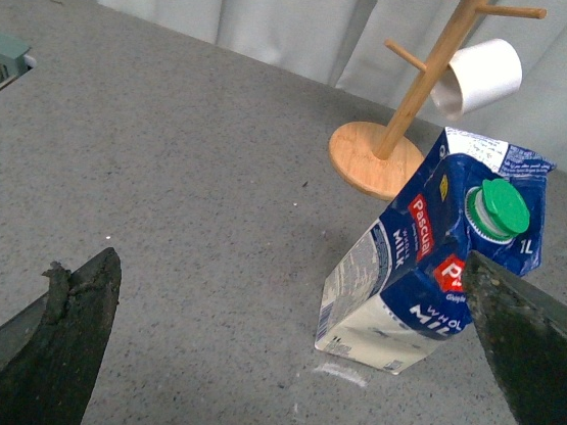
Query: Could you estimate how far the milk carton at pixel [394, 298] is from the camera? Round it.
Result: The camera is 10 inches from the milk carton.
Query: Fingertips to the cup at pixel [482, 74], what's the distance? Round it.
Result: Looks like 16 inches.
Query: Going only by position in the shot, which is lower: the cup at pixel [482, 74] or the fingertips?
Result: In the shot, the fingertips appear lower than the cup at pixel [482, 74].
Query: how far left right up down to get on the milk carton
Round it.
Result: 3 inches to the right and 5 inches down, then it's aligned.
